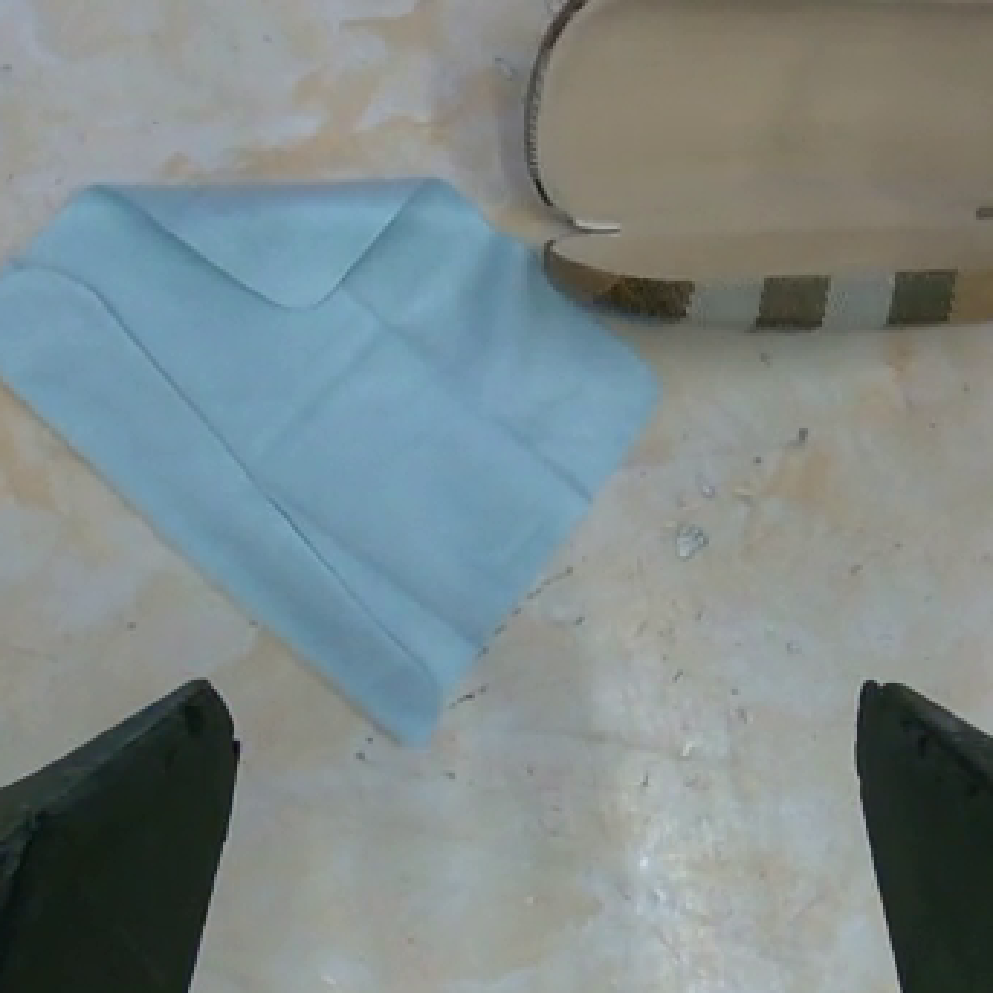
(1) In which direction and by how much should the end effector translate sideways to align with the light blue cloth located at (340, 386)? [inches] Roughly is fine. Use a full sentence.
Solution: The arm's lateral step to align the jaws with the light blue cloth located at (340, 386) is 2 inches left.
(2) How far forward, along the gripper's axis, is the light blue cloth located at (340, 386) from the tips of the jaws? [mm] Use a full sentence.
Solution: Along where the gripper points, the separation between its tips and the light blue cloth located at (340, 386) is 122 millimeters.
